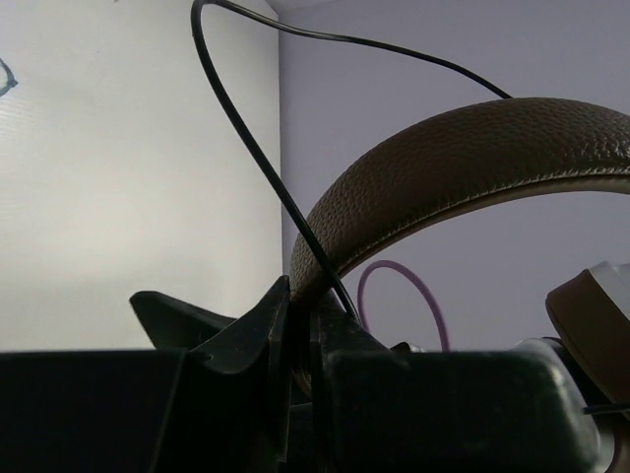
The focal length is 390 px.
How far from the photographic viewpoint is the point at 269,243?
0.845 metres

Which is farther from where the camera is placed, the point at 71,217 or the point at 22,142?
the point at 71,217

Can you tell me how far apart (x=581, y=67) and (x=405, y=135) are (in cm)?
80.2

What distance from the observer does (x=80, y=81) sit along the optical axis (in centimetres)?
41.4

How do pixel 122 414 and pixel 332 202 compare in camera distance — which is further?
pixel 332 202

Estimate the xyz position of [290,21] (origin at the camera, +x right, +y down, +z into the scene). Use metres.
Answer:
(-0.062, -0.506, 0.878)

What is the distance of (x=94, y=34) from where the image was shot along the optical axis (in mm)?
430

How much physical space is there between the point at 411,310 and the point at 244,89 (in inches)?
22.17

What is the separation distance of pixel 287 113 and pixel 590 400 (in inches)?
32.91

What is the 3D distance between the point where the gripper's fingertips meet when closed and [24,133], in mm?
364

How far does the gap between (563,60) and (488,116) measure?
79.5 centimetres

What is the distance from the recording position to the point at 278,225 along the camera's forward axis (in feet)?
2.912

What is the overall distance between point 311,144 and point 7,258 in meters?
0.645

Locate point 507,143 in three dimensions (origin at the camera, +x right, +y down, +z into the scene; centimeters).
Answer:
(4.4, -2.3, 8.8)

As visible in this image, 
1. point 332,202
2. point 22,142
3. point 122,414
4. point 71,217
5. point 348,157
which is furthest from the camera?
point 348,157

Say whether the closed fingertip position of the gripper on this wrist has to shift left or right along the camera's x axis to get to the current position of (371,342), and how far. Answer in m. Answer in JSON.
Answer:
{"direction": "right", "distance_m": 0.018}

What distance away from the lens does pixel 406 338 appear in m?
0.827

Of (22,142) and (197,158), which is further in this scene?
(197,158)

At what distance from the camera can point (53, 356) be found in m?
0.035

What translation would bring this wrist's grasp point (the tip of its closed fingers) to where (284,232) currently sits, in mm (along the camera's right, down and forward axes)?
(-72, -40, 761)

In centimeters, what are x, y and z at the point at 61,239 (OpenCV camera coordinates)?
(-26.7, -0.2, 39.7)

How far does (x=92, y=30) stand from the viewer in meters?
0.426

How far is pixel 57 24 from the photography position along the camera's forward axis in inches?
15.32

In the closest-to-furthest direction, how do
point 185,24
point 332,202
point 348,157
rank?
point 332,202
point 185,24
point 348,157

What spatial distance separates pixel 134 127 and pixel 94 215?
0.127 meters

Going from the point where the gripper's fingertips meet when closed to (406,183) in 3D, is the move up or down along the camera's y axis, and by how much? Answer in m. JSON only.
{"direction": "up", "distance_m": 0.030}

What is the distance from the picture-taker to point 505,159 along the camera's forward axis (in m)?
0.087
